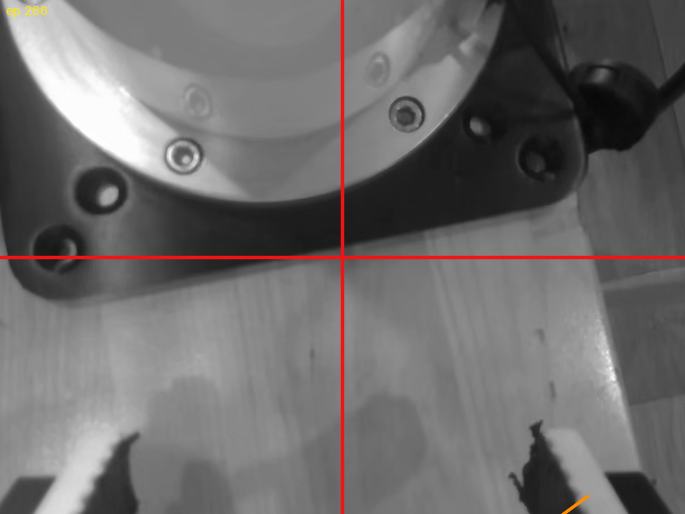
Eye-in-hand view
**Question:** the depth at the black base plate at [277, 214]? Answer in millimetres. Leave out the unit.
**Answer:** 159

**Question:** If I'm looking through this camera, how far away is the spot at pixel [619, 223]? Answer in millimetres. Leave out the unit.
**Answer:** 971

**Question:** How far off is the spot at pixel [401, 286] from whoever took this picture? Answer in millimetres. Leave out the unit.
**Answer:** 175

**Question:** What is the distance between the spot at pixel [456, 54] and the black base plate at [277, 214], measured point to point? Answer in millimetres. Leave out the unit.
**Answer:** 55

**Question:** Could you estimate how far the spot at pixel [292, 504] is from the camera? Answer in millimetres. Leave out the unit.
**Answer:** 169

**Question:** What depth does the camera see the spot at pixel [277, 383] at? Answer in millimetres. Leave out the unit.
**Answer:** 171

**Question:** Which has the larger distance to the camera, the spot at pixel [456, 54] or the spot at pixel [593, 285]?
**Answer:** spot at pixel [593, 285]

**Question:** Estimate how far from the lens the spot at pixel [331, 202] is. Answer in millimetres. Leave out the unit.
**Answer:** 159

